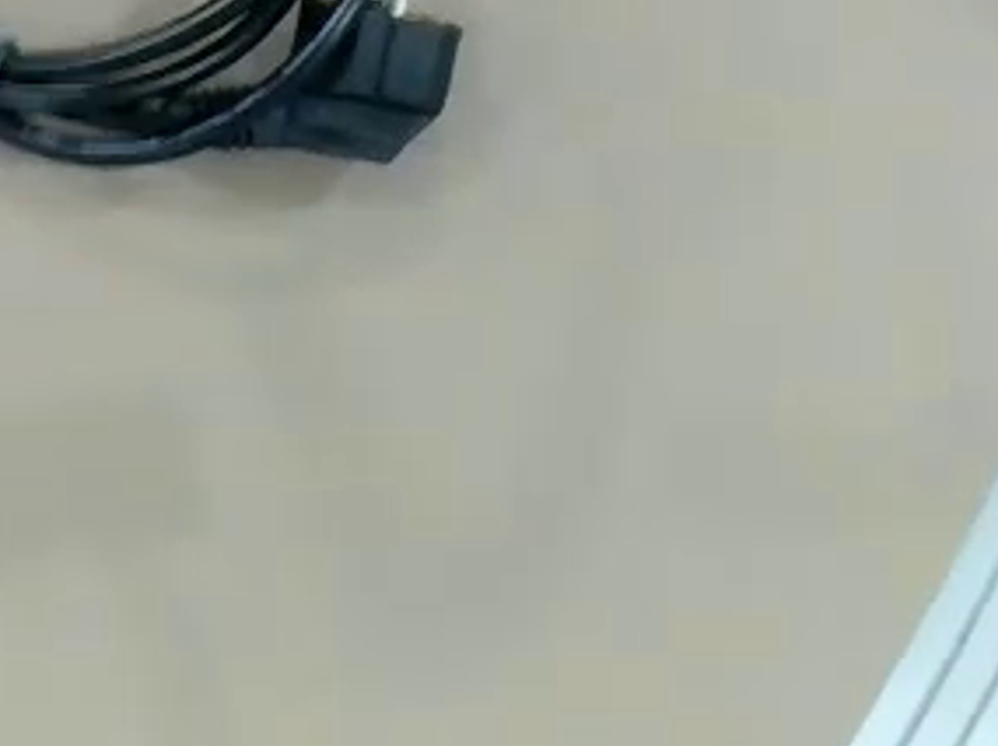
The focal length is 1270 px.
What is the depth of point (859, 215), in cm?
33.0
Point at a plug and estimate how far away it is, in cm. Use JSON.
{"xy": [376, 96], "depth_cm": 26.9}
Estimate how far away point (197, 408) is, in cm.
28.5
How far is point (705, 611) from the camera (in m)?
0.32
